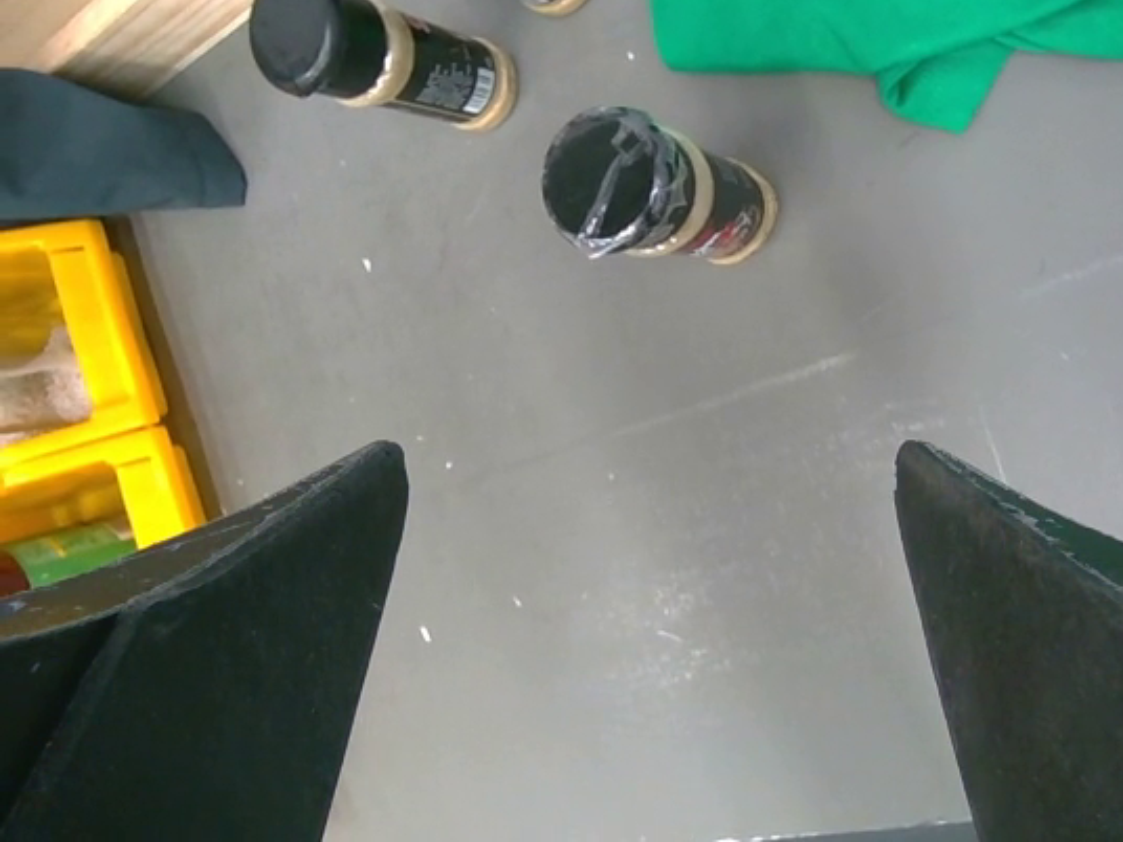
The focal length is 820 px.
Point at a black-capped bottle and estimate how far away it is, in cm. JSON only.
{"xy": [323, 40], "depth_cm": 26.6}
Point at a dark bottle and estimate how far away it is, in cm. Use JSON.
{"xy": [631, 187], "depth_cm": 22.3}
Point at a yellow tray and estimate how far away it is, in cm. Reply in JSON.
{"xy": [133, 474], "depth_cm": 42.9}
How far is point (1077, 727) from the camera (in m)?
0.082
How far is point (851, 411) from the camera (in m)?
0.312
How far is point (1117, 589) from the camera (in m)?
0.080
